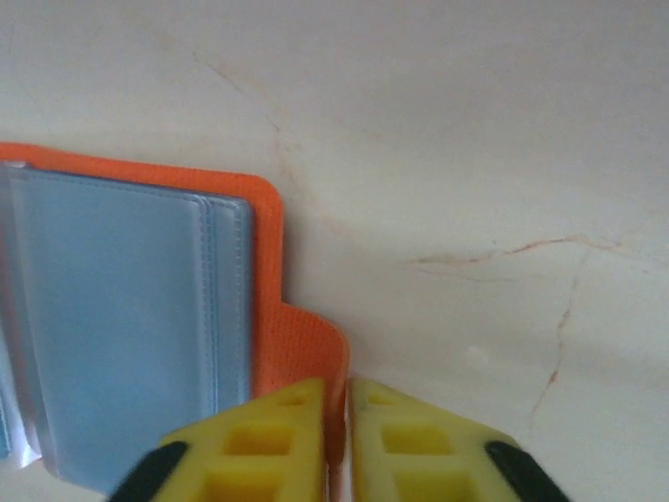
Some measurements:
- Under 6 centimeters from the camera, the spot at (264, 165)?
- no
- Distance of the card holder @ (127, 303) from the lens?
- Maybe 10.8 centimeters.
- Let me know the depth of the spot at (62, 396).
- Depth: 12.5 centimeters.
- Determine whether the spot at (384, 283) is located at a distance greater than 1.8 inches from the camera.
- yes
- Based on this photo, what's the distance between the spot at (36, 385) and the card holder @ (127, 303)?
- Somewhere around 5.0 centimeters.
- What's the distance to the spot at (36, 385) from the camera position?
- About 12.7 centimeters.
